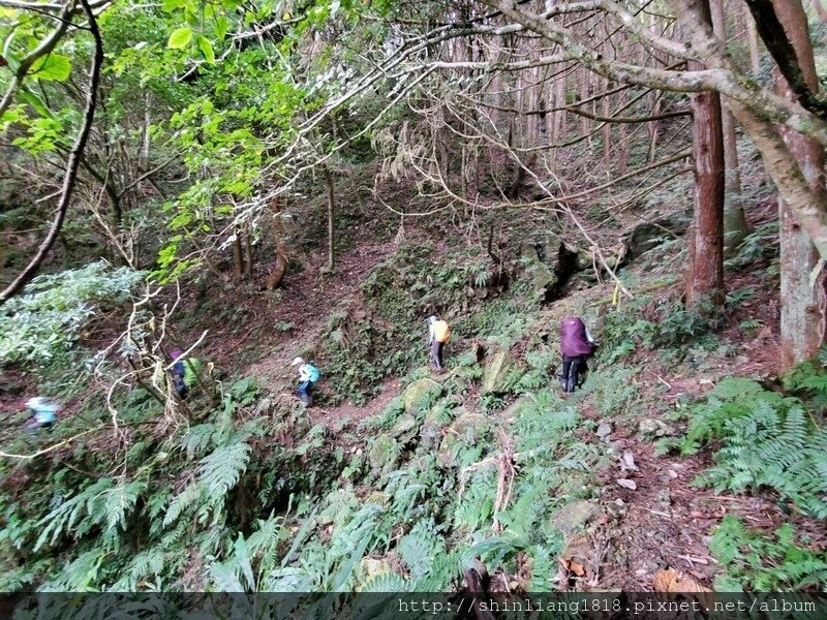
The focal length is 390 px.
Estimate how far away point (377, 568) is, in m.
3.88
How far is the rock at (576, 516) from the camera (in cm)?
321.5
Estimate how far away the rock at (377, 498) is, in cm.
532.4
